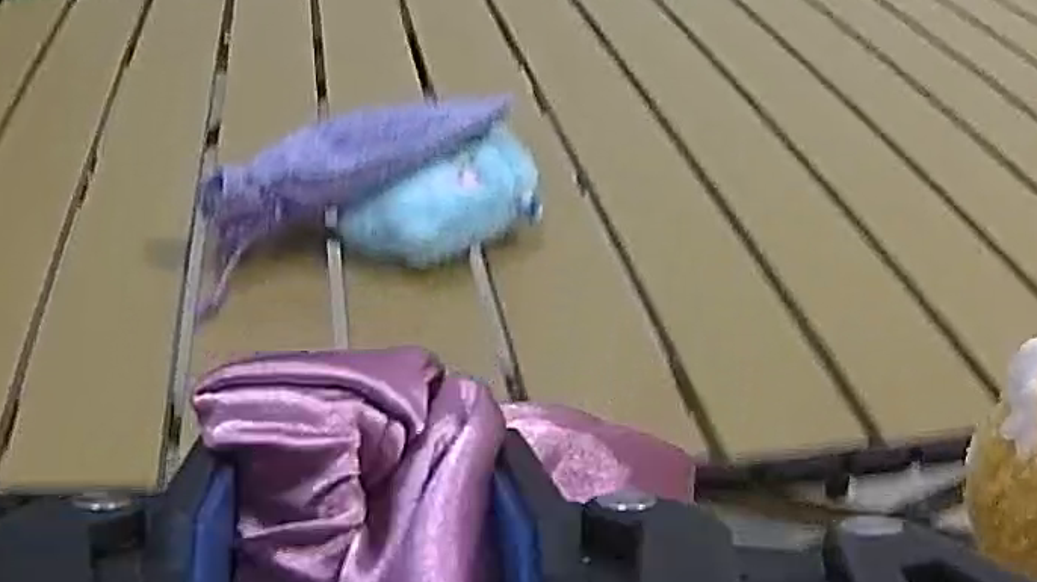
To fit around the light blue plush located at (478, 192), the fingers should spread 39 mm.
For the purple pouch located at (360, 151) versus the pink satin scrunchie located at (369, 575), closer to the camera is the pink satin scrunchie.
